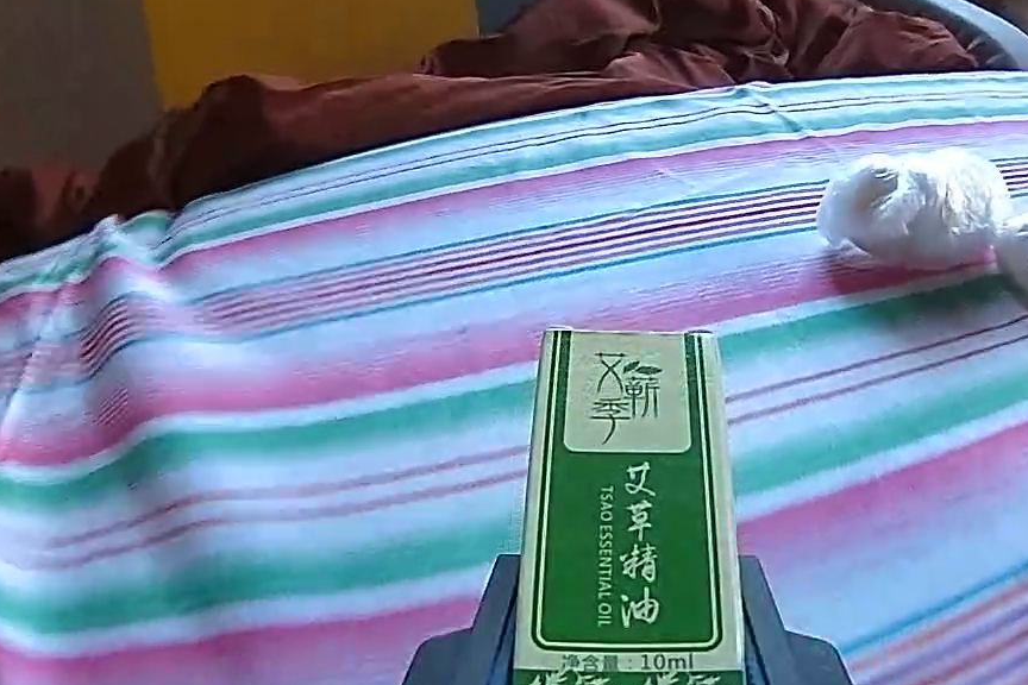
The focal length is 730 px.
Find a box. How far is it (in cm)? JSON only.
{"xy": [631, 674], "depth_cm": 8.9}
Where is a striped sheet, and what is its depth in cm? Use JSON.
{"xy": [168, 476], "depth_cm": 16.7}
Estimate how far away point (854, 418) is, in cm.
19.3
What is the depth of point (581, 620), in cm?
9.3
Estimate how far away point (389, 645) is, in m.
0.140
